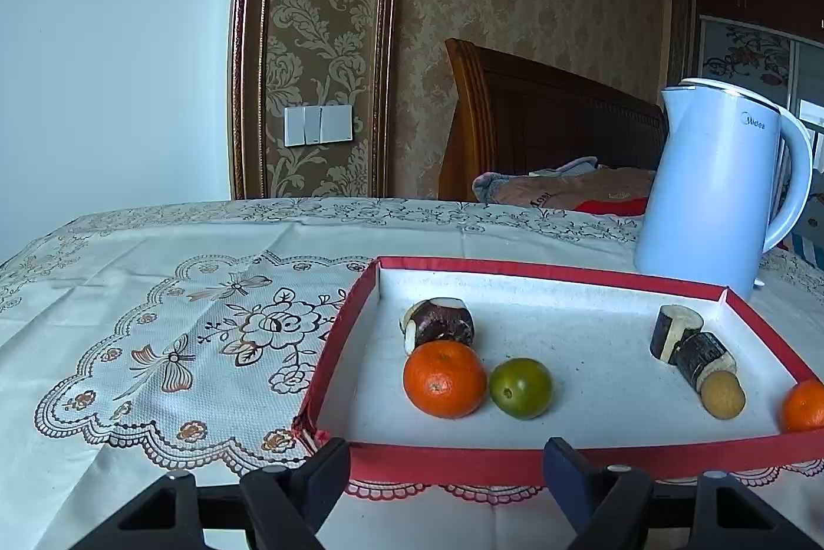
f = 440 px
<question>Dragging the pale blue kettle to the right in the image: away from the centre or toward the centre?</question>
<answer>away from the centre</answer>
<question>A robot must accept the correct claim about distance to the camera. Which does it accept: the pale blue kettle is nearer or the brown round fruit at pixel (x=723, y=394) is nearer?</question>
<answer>the brown round fruit is nearer</answer>
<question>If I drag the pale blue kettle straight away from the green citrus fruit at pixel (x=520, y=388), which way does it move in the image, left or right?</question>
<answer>right</answer>
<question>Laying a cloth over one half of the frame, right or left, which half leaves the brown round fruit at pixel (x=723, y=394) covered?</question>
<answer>right</answer>
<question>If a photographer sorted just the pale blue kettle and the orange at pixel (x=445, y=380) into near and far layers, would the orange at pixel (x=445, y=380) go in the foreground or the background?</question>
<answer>the foreground</answer>
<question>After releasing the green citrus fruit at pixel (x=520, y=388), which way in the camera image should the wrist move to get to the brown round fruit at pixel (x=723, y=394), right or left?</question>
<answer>right</answer>
